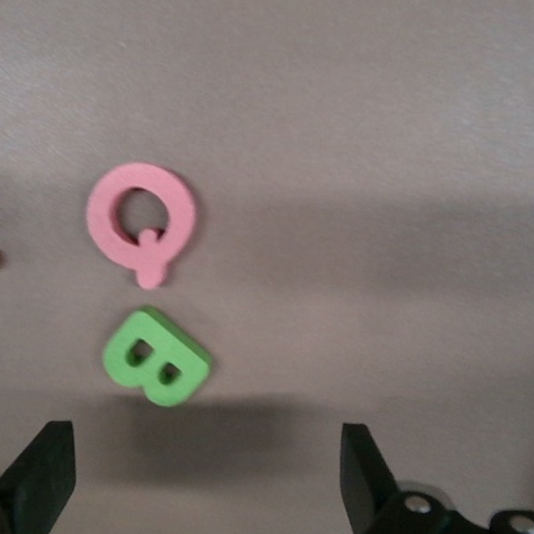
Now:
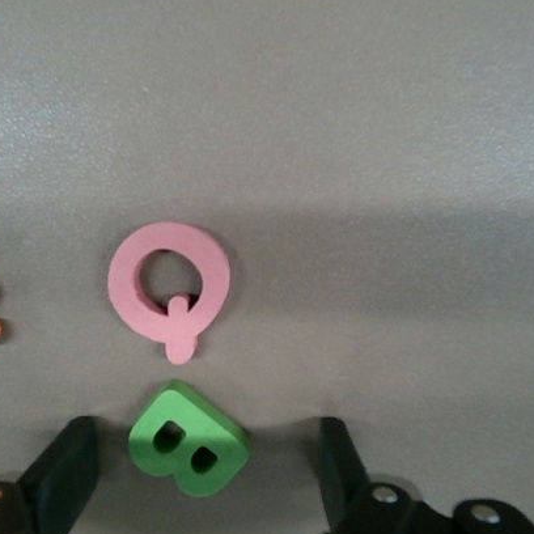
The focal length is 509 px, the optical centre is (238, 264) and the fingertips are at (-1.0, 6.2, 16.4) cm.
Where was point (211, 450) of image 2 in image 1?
[175, 365]
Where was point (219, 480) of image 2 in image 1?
[182, 392]
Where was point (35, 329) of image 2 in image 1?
[24, 257]
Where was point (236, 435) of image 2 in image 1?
[197, 352]
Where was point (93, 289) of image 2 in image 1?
[75, 223]
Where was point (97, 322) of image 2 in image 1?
[78, 252]
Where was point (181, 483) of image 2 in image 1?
[149, 393]
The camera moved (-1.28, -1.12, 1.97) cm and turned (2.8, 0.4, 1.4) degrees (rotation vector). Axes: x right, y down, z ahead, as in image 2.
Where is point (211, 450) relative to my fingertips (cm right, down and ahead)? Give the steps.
In image 1: (175, 365)
Lens distortion: small
With the camera's turn undone = (175, 365) rotated by (-2.8, -0.4, -1.4) degrees = (173, 393)
Disparity in y = 393 - 450 = -57 px
Pixels from centre = 393 - 264 = 129 px
Depth = (focal length * move down - pixels from centre * move ahead) / disparity = (509 * (-1.12) - 129 * 1.97) / (-57) = (-570.08 - 254.13) / (-57) = -824.21 / (-57) = 14.5 cm
Right of the camera = (x - centre x) * depth / focal length = (211 - 238) * 14.5 / 509 = -0.8 cm
Down from the camera = (y - centre y) * depth / focal length = (450 - 264) * 14.5 / 509 = 5.3 cm
From the fingertips = (right, down, depth) - fingertips = (-0.8, 5.3, 14.5) - (-1.0, 6.2, 16.4) = (0.2, -0.9, -1.9) cm
Between the fingers? maybe
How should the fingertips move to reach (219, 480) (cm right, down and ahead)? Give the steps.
In image 1: (182, 392)
Lens distortion: small
With the camera's turn undone = (182, 392) rotated by (-2.8, -0.4, -1.4) degrees = (181, 420)
Disparity in y = 420 - 480 = -60 px
Pixels from centre = 420 - 264 = 156 px
Depth = (focal length * move down - pixels from centre * move ahead) / disparity = (509 * (-1.12) - 156 * 1.97) / (-60) = (-570.08 - 307.32) / (-60) = -877.4 / (-60) = 14.6 cm
Right of the camera = (x - centre x) * depth / focal length = (219 - 238) * 14.6 / 509 = -0.5 cm
Down from the camera = (y - centre y) * depth / focal length = (480 - 264) * 14.6 / 509 = 6.2 cm
From the fingertips = (right, down, depth) - fingertips = (-0.5, 6.2, 14.6) - (-1.0, 6.2, 16.4) = (0.5, 0.0, -1.8) cm
Between the fingers? yes
